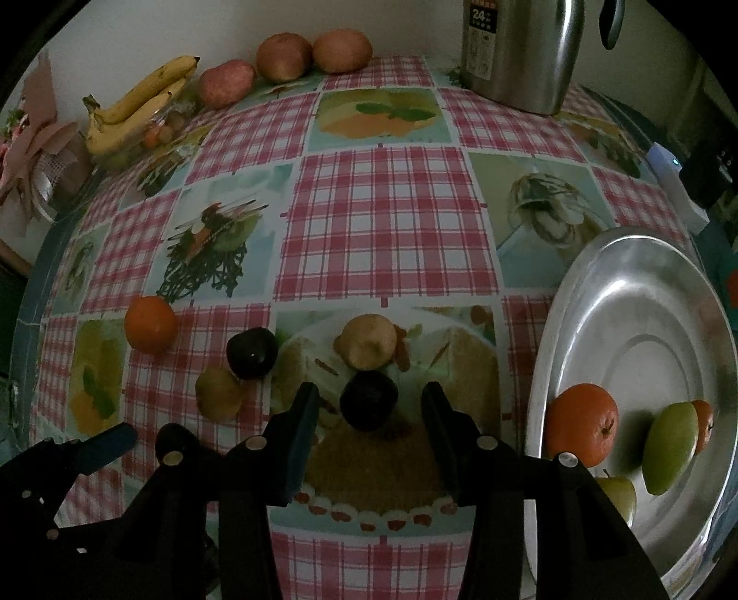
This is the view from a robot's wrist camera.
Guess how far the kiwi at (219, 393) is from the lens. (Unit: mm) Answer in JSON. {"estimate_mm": 118}
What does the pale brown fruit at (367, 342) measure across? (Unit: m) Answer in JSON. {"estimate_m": 0.025}
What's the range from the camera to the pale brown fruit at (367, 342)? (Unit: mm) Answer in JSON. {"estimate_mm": 119}
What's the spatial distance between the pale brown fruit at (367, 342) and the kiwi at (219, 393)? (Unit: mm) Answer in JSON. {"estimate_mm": 75}
